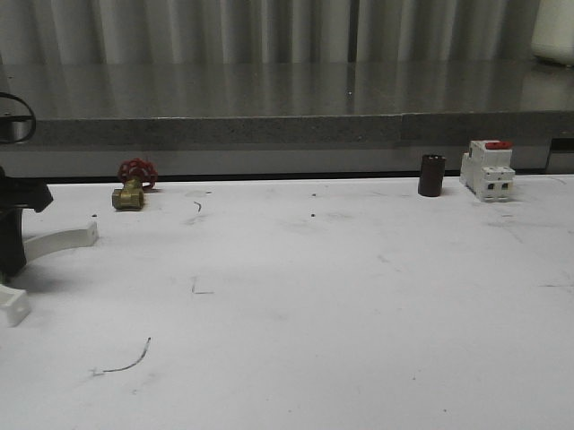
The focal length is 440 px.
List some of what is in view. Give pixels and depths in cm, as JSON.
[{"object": "white half pipe clamp", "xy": [35, 247], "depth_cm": 44.9}, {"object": "dark brown cylindrical coupling", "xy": [430, 182], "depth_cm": 57.9}, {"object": "grey stone countertop", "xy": [74, 105], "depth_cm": 126.3}, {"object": "brass valve red handle", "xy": [136, 175], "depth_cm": 59.9}, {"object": "white container on counter", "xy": [552, 36], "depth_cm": 101.2}]
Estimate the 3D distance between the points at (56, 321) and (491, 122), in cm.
58.6
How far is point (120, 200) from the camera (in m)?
0.557
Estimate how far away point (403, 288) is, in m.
0.406
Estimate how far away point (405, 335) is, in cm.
34.9
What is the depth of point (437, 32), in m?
1.224
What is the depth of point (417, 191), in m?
0.595
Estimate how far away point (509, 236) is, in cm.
49.3
